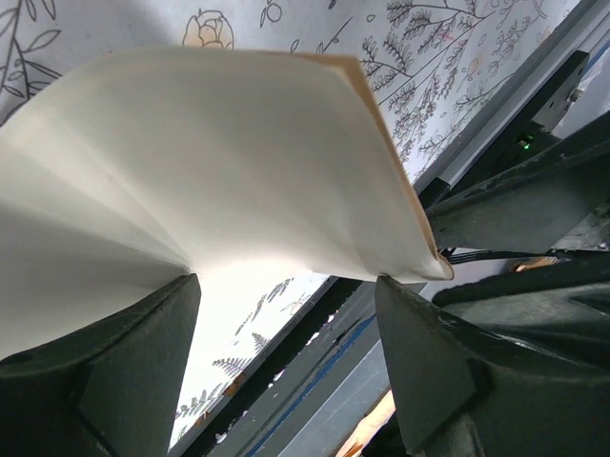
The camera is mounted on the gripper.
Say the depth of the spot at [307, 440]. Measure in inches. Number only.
15.3

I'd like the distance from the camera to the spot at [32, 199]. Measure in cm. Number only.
9.2

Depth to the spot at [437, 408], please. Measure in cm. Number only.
8.8

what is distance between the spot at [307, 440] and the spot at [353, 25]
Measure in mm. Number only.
370

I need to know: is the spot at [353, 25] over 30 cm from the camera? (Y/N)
N

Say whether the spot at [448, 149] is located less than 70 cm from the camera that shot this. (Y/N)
Y

